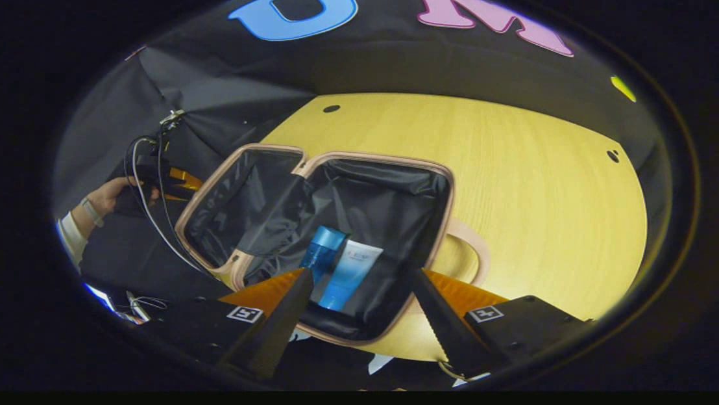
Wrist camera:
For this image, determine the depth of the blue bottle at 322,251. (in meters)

About 0.275m

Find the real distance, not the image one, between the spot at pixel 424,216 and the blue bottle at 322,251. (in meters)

About 0.161m

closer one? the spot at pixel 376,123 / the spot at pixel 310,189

The spot at pixel 310,189

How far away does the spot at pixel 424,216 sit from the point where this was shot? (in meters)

About 0.282m

